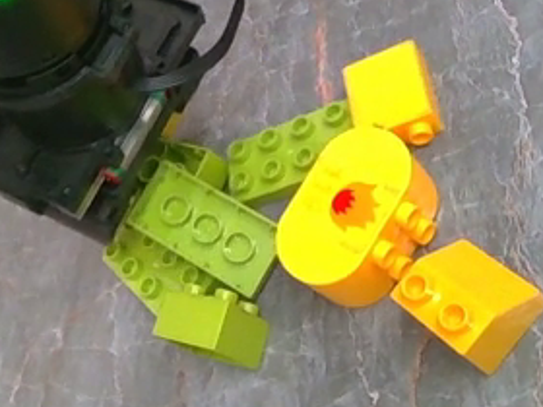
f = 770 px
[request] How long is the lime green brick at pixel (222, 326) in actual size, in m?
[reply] approximately 0.043m
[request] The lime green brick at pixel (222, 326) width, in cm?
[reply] approximately 2.3cm
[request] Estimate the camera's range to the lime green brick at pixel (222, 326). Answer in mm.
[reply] approximately 283mm
